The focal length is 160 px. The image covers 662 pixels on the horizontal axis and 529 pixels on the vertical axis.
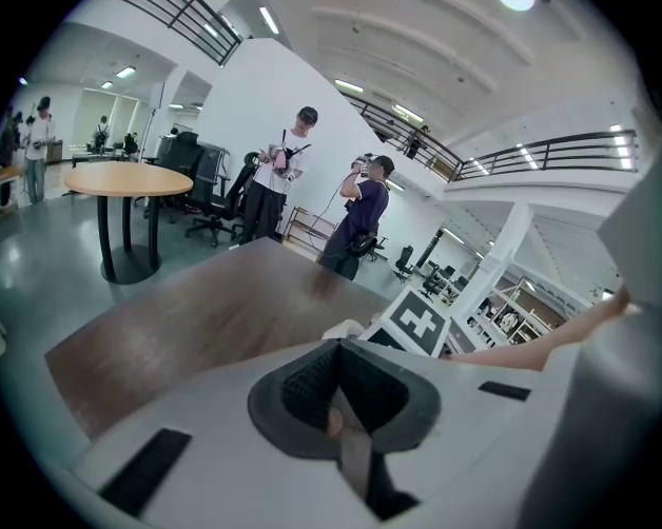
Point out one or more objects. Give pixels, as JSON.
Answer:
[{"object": "round wooden table", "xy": [127, 181]}]

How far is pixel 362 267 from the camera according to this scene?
12.677 ft

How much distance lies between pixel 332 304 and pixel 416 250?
551.8 cm

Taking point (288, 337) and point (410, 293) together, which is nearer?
point (410, 293)

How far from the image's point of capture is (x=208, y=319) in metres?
0.256

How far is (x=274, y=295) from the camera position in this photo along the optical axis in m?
0.415

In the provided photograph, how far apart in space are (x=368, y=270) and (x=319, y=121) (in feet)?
10.578

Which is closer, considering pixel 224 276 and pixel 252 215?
pixel 224 276

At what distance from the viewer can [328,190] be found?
7.798 feet

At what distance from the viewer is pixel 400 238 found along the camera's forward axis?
5042 millimetres

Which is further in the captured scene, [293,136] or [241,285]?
[293,136]

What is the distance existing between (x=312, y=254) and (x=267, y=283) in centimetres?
211.5

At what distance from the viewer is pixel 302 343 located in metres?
0.326

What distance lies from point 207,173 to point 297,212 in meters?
1.548

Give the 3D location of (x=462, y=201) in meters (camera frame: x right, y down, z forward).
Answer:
(2.825, -1.360, 2.713)

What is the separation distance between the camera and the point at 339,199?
2.412 metres

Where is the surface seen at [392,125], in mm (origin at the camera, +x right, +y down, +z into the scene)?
(1596, -3649, 3225)

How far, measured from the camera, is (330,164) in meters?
2.235
